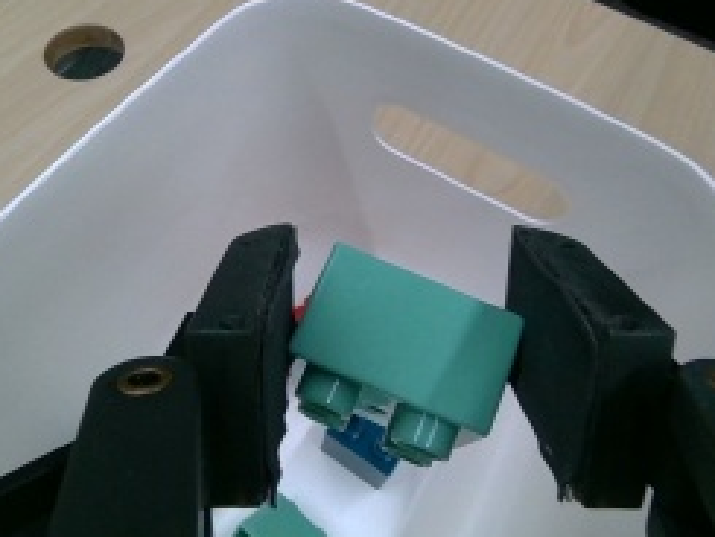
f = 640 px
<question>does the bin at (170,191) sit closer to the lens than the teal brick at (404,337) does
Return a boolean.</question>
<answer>false</answer>
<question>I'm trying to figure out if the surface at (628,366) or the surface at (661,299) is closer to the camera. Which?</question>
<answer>the surface at (628,366)</answer>
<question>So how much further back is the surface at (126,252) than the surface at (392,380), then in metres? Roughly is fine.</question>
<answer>approximately 0.14 m</answer>
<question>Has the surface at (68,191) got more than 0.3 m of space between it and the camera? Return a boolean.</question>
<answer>false</answer>
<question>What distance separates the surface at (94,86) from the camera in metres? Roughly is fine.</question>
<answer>approximately 0.38 m</answer>
